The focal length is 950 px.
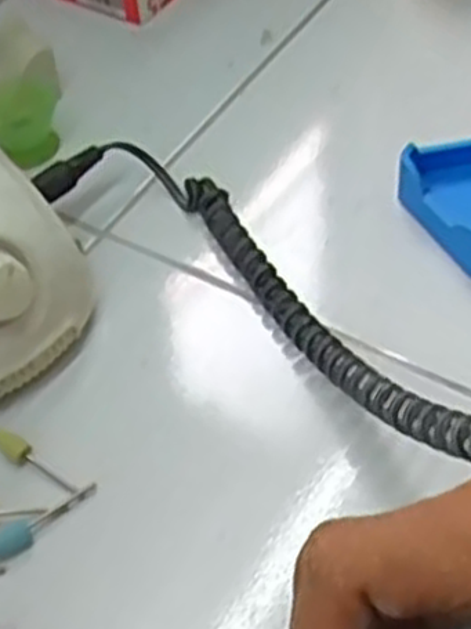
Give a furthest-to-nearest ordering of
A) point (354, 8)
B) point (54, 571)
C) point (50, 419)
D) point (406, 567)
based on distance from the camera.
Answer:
point (354, 8) → point (50, 419) → point (54, 571) → point (406, 567)

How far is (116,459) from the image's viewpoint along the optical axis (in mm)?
394

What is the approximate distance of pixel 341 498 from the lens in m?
0.378

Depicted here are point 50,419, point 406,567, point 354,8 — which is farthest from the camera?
point 354,8

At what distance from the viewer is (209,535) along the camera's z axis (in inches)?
14.64

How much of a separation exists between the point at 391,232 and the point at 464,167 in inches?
2.17

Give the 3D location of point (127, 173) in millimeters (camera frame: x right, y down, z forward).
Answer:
(-56, -73, 494)

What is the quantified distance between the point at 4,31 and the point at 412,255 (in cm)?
27.8

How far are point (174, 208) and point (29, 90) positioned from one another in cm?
11.4

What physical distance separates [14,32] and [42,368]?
0.785 ft

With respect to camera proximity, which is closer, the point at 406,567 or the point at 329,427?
the point at 406,567

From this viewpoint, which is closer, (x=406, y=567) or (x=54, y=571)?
(x=406, y=567)

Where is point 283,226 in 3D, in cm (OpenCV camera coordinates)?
(2.4, -4.4, 48.3)

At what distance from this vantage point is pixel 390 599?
0.216 m

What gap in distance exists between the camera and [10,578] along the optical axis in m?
0.359

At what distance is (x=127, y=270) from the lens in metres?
0.464

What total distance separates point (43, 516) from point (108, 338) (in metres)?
0.095

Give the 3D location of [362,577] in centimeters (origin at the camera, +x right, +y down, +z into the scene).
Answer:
(2.9, 6.0, 21.5)

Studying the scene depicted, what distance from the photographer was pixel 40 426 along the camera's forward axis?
1.318 ft

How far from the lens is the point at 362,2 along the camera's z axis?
591mm

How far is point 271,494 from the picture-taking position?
1.252 feet

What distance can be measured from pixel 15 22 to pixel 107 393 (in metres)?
0.260
